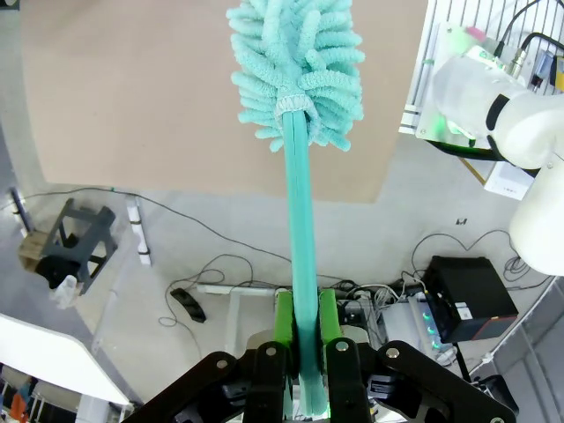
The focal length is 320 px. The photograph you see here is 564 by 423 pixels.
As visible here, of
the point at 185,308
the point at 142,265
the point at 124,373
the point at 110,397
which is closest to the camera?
the point at 110,397

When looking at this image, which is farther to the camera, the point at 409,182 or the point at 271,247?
the point at 271,247

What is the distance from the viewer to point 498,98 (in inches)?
14.16

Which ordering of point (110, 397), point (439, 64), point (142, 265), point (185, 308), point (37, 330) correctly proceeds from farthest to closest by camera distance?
point (185, 308) → point (142, 265) → point (110, 397) → point (37, 330) → point (439, 64)

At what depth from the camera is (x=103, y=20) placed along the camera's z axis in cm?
32.3

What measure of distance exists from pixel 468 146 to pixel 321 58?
1.827 feet

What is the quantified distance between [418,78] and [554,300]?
117.86 inches

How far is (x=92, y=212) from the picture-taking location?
160.0cm

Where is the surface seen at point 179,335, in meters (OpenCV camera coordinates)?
(-0.836, 0.925, 2.300)

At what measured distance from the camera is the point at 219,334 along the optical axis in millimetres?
2268

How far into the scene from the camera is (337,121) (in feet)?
0.463

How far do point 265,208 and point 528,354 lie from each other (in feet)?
9.843

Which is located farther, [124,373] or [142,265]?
[124,373]

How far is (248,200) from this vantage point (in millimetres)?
1547

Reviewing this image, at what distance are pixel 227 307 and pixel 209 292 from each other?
7.81 inches

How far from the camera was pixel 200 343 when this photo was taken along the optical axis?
2.366m

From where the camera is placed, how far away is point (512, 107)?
333mm

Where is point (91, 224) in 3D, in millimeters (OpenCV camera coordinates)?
(-1050, 38, 1507)

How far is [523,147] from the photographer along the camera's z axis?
0.331 metres

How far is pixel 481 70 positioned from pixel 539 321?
3.106 m

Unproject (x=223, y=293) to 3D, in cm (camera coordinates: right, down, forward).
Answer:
(-38.7, 46.9, 191.7)

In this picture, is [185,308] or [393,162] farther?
[185,308]

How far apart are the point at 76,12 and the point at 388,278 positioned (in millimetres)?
1934
